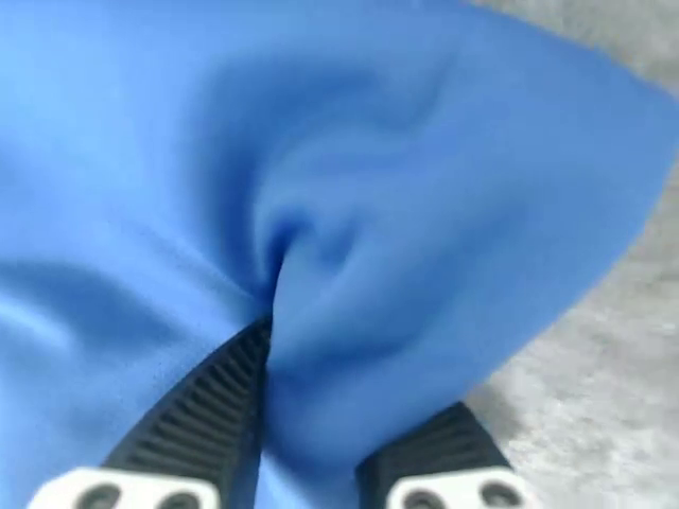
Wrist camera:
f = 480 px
Quick check: how far is the surface at (114, 383) from the surface at (435, 404)? [centimeters]
9.5
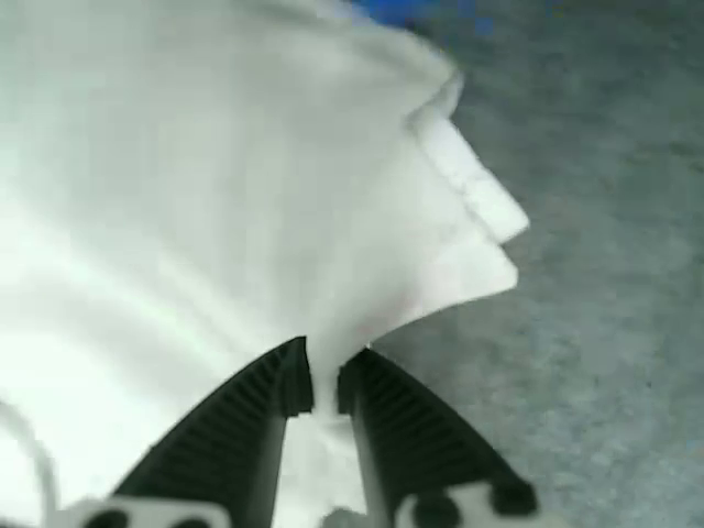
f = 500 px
Quick check: how far is the surface at (187, 400) from the surface at (694, 300)? [centimeters]
16.6
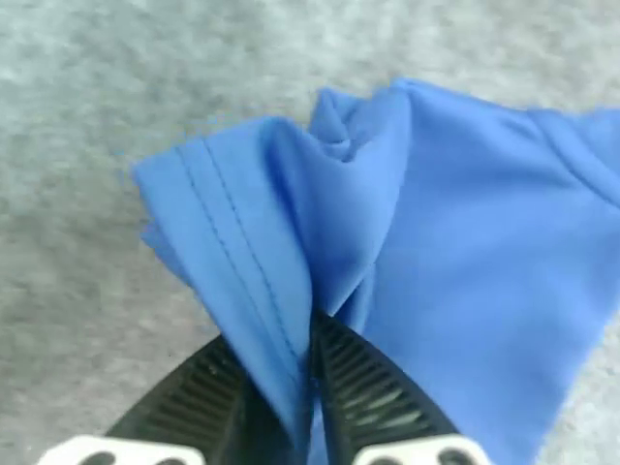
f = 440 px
Quick check: how far is the surface at (345, 128) from the surface at (82, 24)? [centimeters]
7.2
